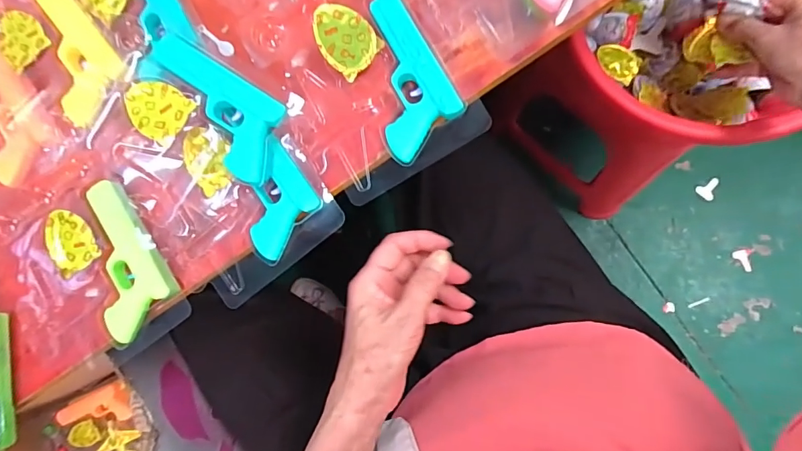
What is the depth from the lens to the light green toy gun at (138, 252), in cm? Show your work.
Opposite edges: (105, 180), (125, 345)
Physical span parallel to the image plane ≈ 13.0 cm
Apparent span = √((125 - 105)² + (345 - 180)²) = 166 px
Focal length ≈ 460 px
Depth = focal length · physical span / apparent span = 460 · 13.0 / 166 = 36.0 cm
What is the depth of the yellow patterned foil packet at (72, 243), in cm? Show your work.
Opposite edges: (53, 210), (84, 269)
Physical span parallel to the image plane ≈ 5.2 cm
Apparent span = √((84 - 53)² + (269 - 210)²) = 67 px
Depth = focal length · physical span / apparent span = 460 · 5.2 / 67 = 35.7 cm
